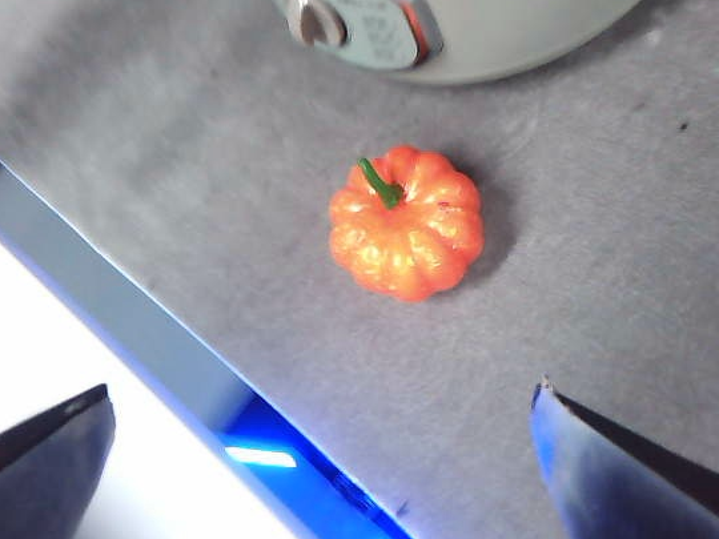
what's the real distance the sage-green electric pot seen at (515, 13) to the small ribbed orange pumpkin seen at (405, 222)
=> 107 mm
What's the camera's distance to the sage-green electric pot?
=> 276 mm
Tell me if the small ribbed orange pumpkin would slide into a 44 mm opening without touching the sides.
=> no
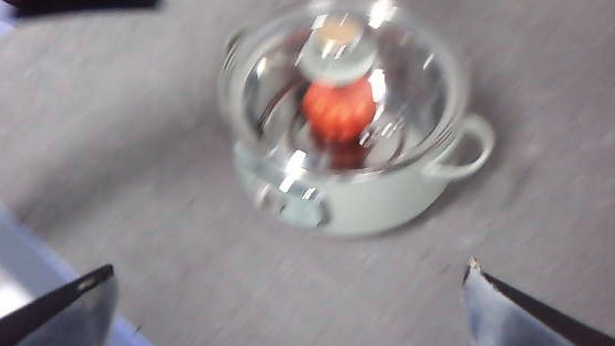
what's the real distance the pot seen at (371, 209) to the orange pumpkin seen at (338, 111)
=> 110 mm
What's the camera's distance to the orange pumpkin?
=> 510 mm
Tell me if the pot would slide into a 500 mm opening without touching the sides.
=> yes
